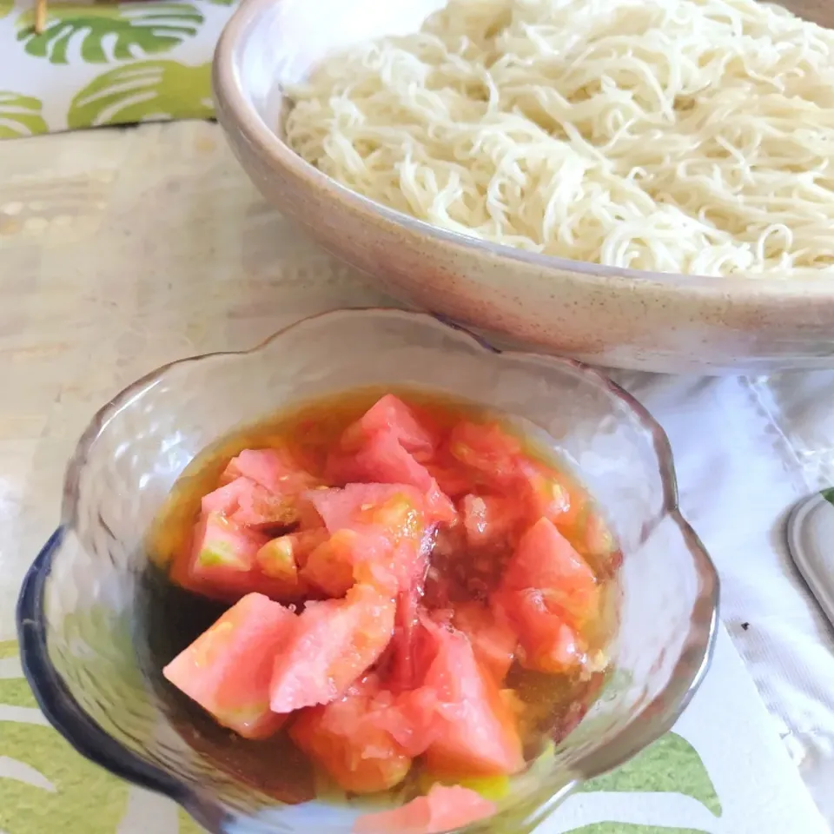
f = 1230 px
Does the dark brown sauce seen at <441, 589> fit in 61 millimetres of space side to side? no
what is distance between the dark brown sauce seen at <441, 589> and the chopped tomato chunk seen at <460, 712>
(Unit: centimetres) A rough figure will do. 3
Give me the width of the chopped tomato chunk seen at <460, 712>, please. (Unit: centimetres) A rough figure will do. 2
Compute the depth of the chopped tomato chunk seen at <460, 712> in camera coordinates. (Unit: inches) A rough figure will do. 8
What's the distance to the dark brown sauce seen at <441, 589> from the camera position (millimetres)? 231
